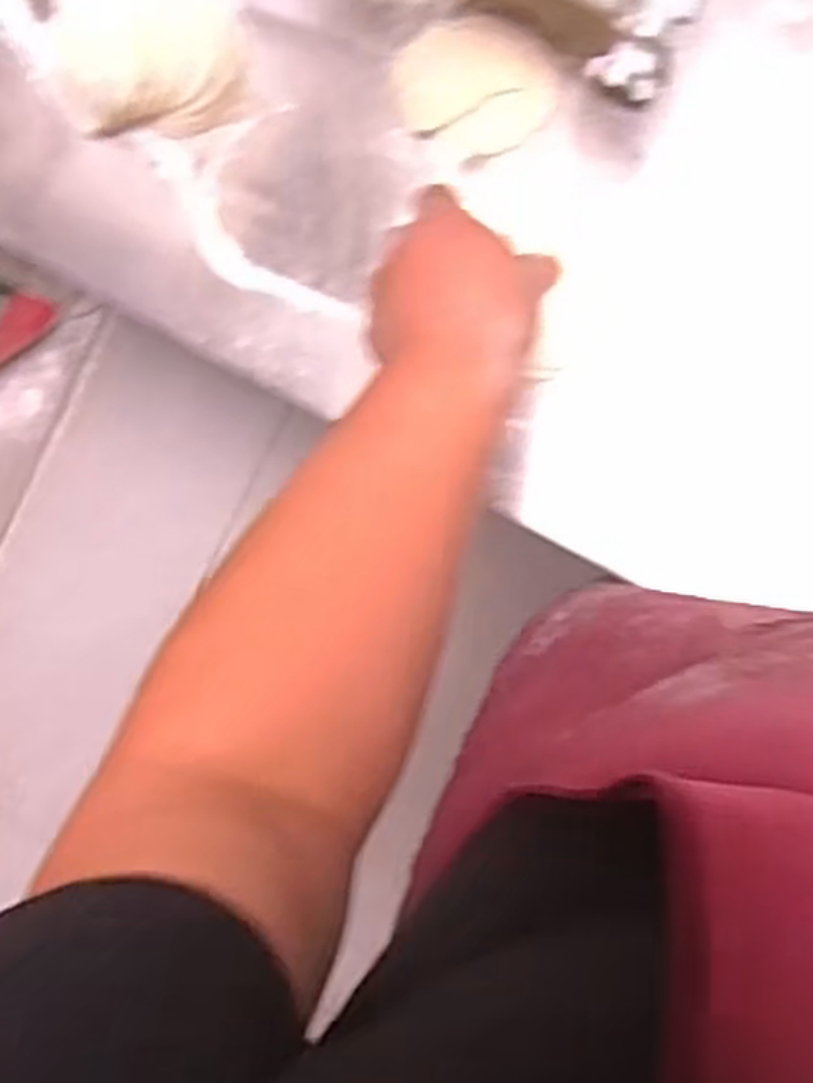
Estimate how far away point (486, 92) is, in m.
0.56
